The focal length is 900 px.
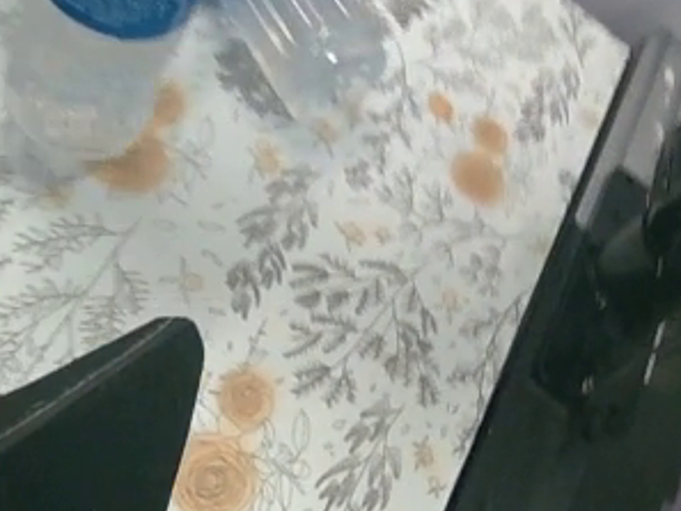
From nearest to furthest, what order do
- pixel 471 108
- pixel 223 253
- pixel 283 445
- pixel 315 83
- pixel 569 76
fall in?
pixel 283 445, pixel 223 253, pixel 315 83, pixel 471 108, pixel 569 76

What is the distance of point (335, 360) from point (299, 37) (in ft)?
0.582

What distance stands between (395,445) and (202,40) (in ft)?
0.846

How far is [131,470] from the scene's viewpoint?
130 millimetres

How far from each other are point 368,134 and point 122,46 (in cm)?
22.2

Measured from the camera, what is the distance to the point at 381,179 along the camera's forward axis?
541mm

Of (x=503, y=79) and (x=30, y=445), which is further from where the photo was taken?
(x=503, y=79)

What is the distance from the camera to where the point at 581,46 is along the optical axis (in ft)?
2.264

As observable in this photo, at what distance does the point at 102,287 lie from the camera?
44.0 centimetres

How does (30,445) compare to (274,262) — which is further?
(274,262)

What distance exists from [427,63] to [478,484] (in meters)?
0.285

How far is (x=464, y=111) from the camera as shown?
0.599 meters

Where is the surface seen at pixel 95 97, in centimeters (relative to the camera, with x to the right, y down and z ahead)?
(-10.0, -6.6, 38.8)

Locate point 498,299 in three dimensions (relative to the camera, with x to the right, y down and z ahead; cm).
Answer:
(9.5, 2.6, 53.5)

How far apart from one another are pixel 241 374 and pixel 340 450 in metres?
0.061

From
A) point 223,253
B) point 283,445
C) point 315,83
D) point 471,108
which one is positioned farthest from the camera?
point 471,108

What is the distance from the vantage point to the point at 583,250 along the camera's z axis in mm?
575

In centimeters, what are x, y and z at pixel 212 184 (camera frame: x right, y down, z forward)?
(-6.7, -3.8, 49.1)

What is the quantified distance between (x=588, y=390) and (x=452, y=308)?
0.310 feet

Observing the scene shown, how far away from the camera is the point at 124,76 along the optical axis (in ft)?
1.238

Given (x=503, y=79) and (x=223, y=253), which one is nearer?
(x=223, y=253)

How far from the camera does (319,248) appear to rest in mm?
500

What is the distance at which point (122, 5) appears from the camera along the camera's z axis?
1.092ft
